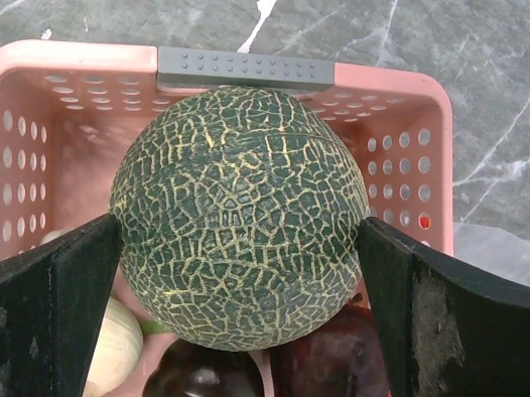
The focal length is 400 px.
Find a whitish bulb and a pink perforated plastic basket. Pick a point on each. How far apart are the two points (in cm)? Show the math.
Whitish bulb: pixel (120, 344), depth ≈ 19.2 cm
Pink perforated plastic basket: pixel (61, 107), depth ≈ 20.7 cm
Gap across the image ≈ 12.3 cm
Depth gap = 20.7 - 19.2 = 1.5 cm
Distance = √(gap across the image² + depth gap²) = √(12.3² + 1.5²) = 12.4 cm
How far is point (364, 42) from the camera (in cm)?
27.8
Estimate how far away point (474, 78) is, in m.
0.303
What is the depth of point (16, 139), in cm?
16.8
